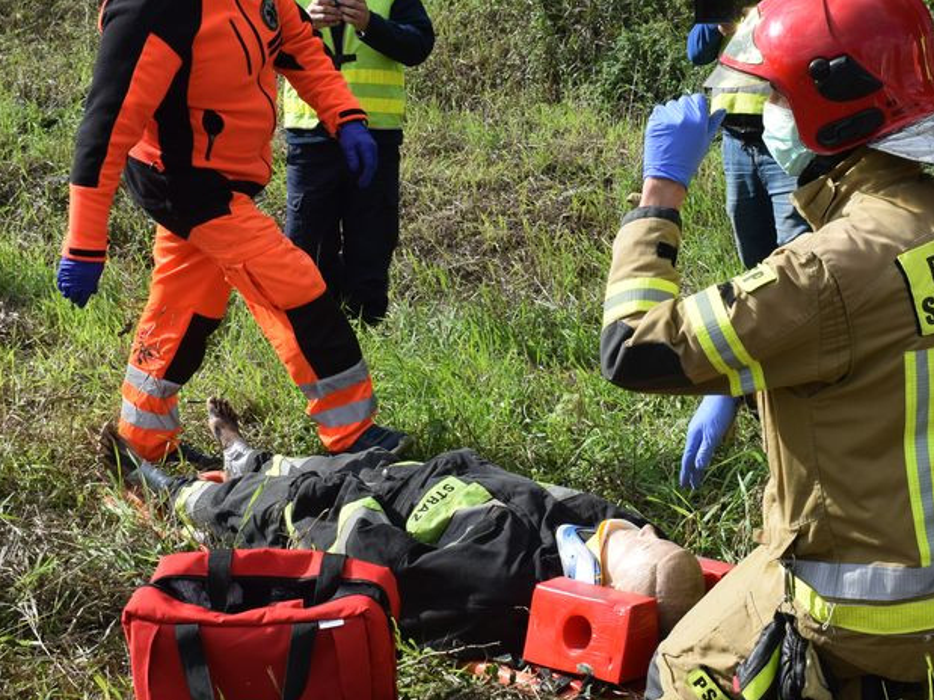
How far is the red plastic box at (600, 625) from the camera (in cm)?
341.2
